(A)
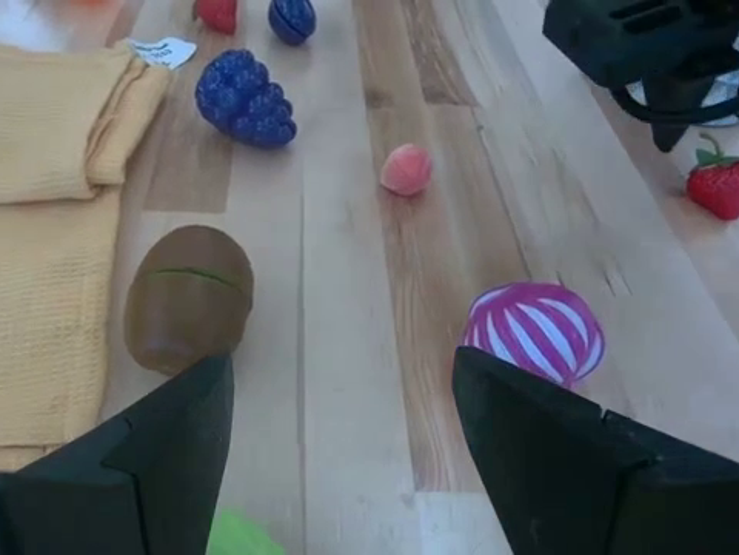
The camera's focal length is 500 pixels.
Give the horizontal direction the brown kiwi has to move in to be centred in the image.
right
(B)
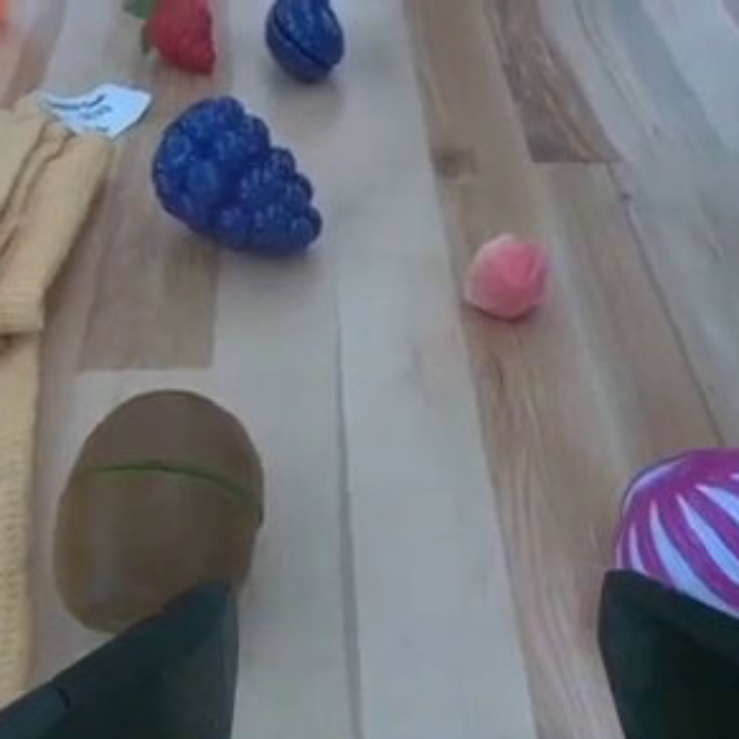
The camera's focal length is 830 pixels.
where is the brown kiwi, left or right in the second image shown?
left
